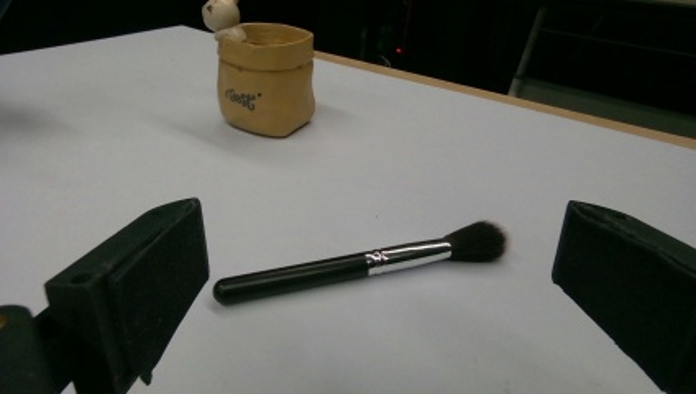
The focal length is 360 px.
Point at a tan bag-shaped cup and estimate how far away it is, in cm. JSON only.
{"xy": [266, 63], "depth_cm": 26.7}
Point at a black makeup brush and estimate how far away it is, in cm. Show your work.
Pixel: (475, 243)
Opposite edges: (214, 285), (504, 238)
Size in the image = sqrt((504 - 214)^2 + (285 - 238)^2) = 294 px
Physical size ≈ 14.7 cm
Depth = focal length * physical size / size in the image = 360 * 14.7 / 294 = 18.0 cm
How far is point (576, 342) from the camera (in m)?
0.160
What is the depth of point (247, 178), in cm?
25.5
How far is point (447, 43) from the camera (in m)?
1.661
